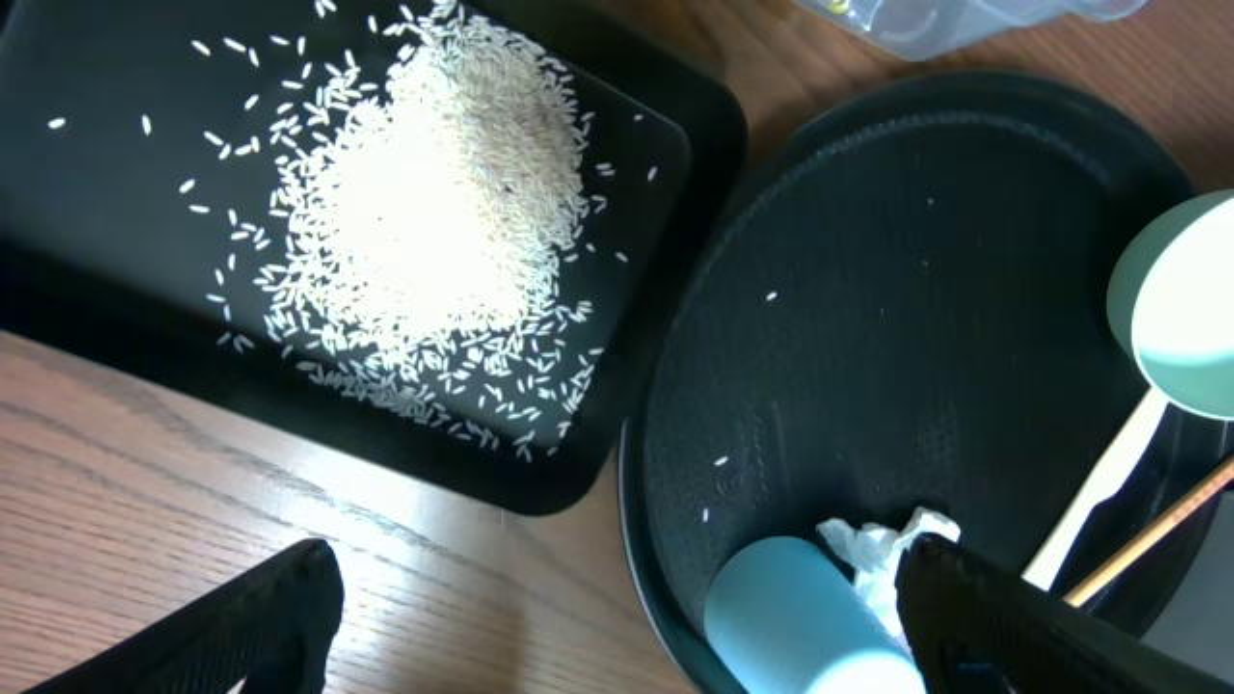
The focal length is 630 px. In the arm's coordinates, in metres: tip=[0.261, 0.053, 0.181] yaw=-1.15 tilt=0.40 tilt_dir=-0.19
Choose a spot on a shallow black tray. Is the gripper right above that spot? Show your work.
Shallow black tray: at (108, 257)
Spot straight below the gripper: (518, 369)
Error right in the image ≈ -0.154 m
Error up in the image ≈ 0.048 m
Image right, in the arm's axes = (cos(yaw), sin(yaw)) = (cos(-1.15), sin(-1.15)) = (0.408, -0.913)
Image up, in the arm's axes = (-sin(yaw), cos(yaw)) = (0.913, 0.408)
Move = error right * image right + error up * image up = -0.154 * (0.408, -0.913) + 0.048 * (0.913, 0.408) = (-0.019, 0.160) m
New position = tip + move = (0.261, 0.053) + (-0.019, 0.160) = (0.242, 0.213) m
Length of the move = sqrt((-0.019)^2 + 0.160^2) = 0.161 m
Lined up (within 0.02 m)? 0.161 >= 0.02, so no
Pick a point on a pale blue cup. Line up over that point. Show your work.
Pale blue cup: at (799, 639)
Spot straight below the gripper: (518, 369)
Error right in the image ≈ 0.101 m
Error up in the image ≈ -0.097 m
Image right, in the arm's axes = (cos(yaw), sin(yaw)) = (cos(-1.15), sin(-1.15)) = (0.408, -0.913)
Image up, in the arm's axes = (-sin(yaw), cos(yaw)) = (0.913, 0.408)
Move = error right * image right + error up * image up = 0.101 * (0.408, -0.913) + (-0.097) * (0.913, 0.408) = (-0.047, -0.132) m
New position = tip + move = (0.261, 0.053) + (-0.047, -0.132) = (0.214, -0.079) m
Length of the move = sqrt((-0.047)^2 + (-0.132)^2) = 0.140 m
Lined up before the move (within 0.02 m)? 0.140 >= 0.02, so no
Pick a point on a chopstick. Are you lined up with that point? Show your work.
Chopstick: at (1086, 587)
Spot straight below the gripper: (518, 369)
Error right in the image ≈ 0.319 m
Error up in the image ≈ -0.134 m
Image right, in the arm's axes = (cos(yaw), sin(yaw)) = (cos(-1.15), sin(-1.15)) = (0.408, -0.913)
Image up, in the arm's axes = (-sin(yaw), cos(yaw)) = (0.913, 0.408)
Move = error right * image right + error up * image up = 0.319 * (0.408, -0.913) + (-0.134) * (0.913, 0.408) = (0.008, -0.346) m
New position = tip + move = (0.261, 0.053) + (0.008, -0.346) = (0.269, -0.293) m
Length of the move = sqrt(0.008^2 + (-0.346)^2) = 0.346 m
Lined up (within 0.02 m)? 0.346 >= 0.02, so no
